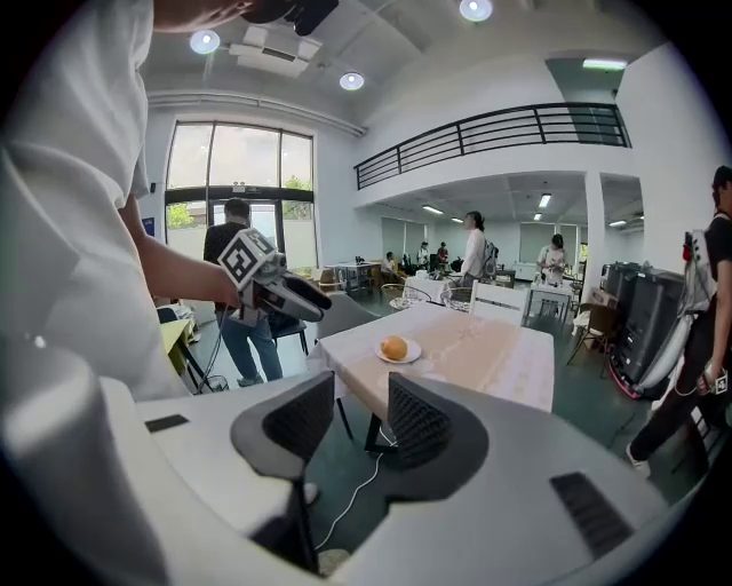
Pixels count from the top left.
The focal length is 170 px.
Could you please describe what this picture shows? A gripper faces a cloth-covered table with a round orange-brown item on a white plate, in a large room with a balcony where several people are standing or working.
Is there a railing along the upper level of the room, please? Yes, there is a dark railing along the upper level.
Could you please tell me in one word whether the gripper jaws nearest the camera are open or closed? Open
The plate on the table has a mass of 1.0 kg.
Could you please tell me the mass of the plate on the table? It is 1.0 kg.
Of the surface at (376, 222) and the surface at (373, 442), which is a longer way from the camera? The surface at (376, 222), by depth.
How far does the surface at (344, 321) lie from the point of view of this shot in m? The depth is 1.16m.
